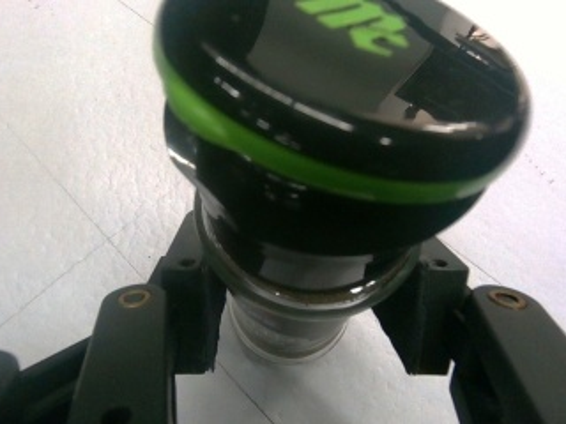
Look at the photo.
[request] Tell me how far into the scene pixel (68, 126) sits, measured from the camera. Round it. Write numbers in words.
[reply] seven inches
[request] Depth reading at pixel (206, 306)? Round it. Write numbers in words.
[reply] three inches
[request] What is the distance between the camera and pixel (207, 262)? Round it. Write numbers in words.
[reply] three inches
